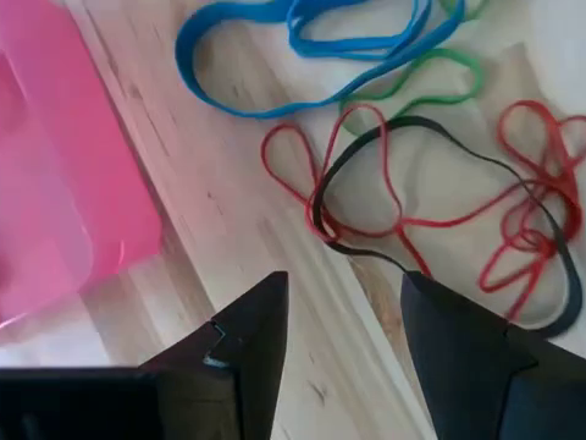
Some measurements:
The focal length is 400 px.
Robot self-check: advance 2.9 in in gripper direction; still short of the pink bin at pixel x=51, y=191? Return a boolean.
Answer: True
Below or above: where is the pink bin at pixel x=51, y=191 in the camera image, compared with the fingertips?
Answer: Above.
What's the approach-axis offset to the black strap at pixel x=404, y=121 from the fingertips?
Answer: 0.110 m.
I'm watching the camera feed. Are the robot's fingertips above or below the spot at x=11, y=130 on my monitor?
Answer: Below.
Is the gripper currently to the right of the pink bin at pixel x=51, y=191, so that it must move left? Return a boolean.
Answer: True
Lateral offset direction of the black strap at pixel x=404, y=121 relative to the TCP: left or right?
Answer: Right.
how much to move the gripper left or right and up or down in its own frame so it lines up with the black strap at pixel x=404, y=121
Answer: Right by 0.034 m and up by 0.035 m.
